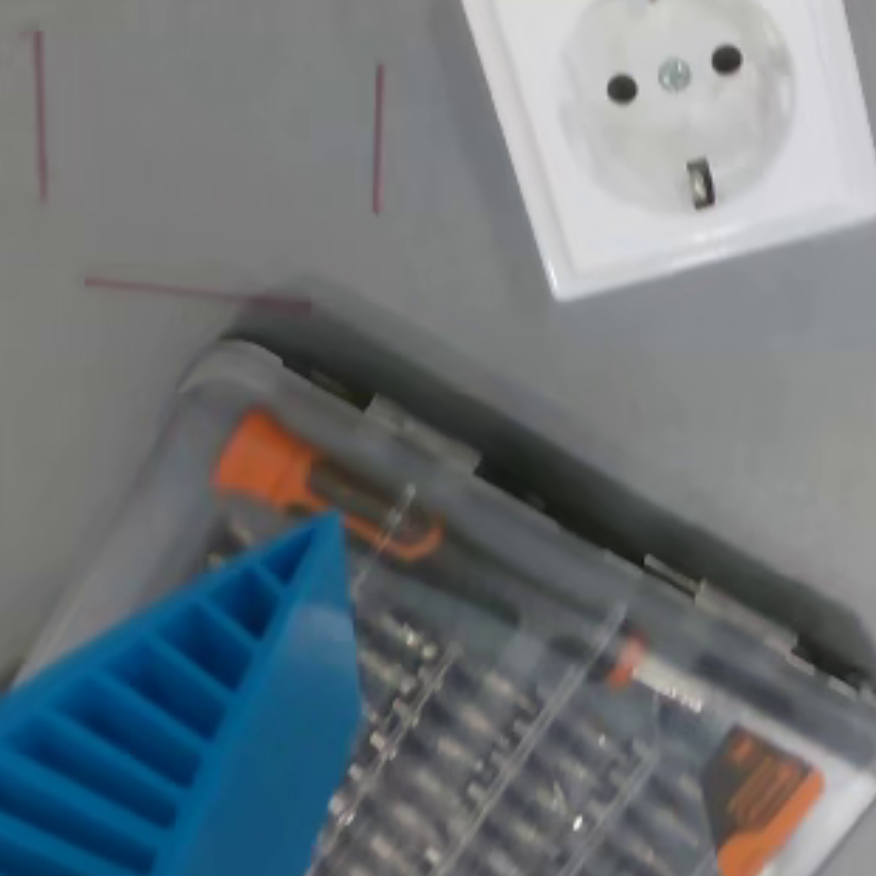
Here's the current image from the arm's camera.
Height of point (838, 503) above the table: 0.0 inches.
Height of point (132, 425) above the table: 0.0 inches.
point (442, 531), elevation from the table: 0.8 inches.
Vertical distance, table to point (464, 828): 0.8 inches.
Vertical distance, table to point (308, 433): 0.7 inches.
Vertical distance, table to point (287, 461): 0.8 inches.
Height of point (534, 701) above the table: 0.8 inches.
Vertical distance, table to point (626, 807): 0.9 inches.
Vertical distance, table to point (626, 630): 0.8 inches.
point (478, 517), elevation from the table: 0.7 inches.
